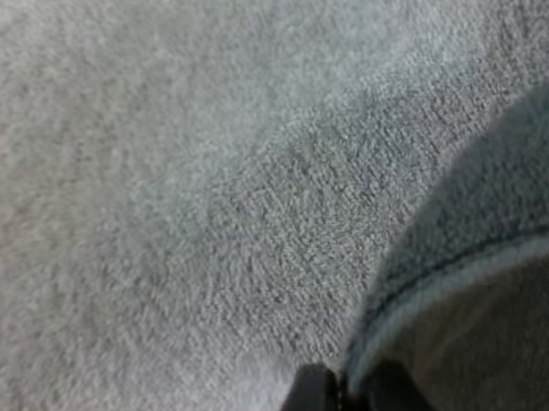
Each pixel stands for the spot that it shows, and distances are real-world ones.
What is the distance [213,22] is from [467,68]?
9.7 centimetres

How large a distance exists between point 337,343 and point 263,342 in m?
0.028

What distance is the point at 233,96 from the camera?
0.266 m

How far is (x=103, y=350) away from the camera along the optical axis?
0.881ft

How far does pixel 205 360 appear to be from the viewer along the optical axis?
0.871 ft

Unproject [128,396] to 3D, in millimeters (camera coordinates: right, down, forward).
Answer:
(-56, 74, 267)

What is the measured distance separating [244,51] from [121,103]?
0.050m

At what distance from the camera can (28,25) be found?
0.892ft

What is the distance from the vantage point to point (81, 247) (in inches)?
10.61

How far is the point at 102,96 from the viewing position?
0.269 m

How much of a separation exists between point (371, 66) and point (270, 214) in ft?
0.222

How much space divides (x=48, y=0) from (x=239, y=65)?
0.075m

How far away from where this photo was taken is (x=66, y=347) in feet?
0.884

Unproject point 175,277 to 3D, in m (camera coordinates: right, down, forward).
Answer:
(-0.038, 0.028, 0.267)

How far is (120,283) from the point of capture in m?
0.268

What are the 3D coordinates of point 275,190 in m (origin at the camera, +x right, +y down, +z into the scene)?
(0.000, -0.006, 0.264)

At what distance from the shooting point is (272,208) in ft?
0.866

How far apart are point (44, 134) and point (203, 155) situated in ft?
0.197
